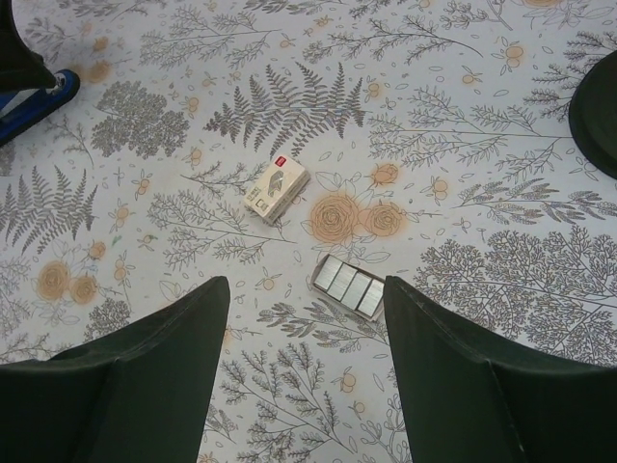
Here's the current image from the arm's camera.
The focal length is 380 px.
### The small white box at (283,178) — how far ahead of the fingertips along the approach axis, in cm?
15.7 centimeters

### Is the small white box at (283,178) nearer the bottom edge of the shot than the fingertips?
no

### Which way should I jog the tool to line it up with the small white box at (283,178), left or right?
left

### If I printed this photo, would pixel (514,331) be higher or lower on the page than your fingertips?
lower

